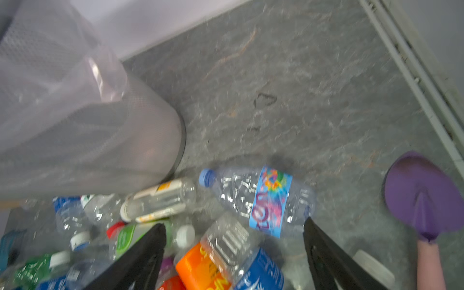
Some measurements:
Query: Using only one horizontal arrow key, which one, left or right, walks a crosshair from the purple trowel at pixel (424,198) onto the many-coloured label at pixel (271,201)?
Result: Left
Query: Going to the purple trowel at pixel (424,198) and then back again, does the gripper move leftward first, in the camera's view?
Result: No
